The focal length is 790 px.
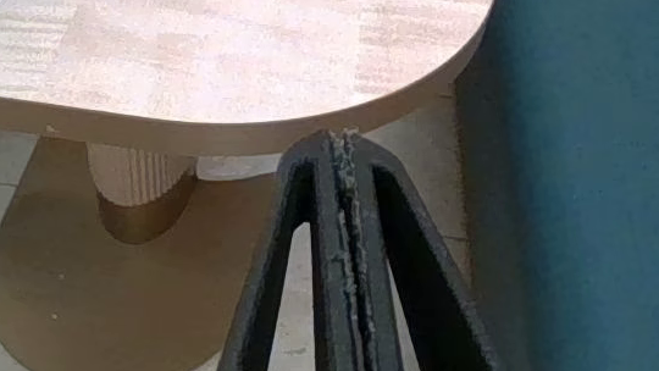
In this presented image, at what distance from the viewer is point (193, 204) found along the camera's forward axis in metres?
1.145

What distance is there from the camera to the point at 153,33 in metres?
0.343

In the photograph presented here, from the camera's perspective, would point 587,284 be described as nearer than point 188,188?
Yes

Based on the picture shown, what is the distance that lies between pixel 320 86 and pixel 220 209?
0.832 metres

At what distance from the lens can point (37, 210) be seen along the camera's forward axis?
1.115m

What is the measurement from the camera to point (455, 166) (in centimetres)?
121.2

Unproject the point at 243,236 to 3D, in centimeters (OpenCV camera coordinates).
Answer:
(-12.6, 7.3, 112.6)

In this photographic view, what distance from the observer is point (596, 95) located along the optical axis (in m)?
0.847

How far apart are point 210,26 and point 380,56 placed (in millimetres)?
77

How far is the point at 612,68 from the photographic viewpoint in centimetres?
87.8

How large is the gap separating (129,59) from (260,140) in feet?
0.224

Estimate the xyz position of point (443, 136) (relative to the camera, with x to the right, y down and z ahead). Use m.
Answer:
(0.176, -0.077, 1.258)

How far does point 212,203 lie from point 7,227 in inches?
11.64

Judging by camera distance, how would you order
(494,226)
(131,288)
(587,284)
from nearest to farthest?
(587,284)
(494,226)
(131,288)

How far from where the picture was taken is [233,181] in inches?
46.78

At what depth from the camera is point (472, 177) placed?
1.002 meters

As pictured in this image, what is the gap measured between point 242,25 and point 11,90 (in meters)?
0.105

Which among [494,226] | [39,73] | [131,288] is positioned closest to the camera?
[39,73]

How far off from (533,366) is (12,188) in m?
0.816

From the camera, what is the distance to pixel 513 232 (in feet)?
2.612

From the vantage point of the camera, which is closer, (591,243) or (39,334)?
(591,243)

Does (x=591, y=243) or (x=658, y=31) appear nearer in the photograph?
(x=591, y=243)

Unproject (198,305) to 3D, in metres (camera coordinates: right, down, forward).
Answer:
(-0.177, 0.161, 1.043)
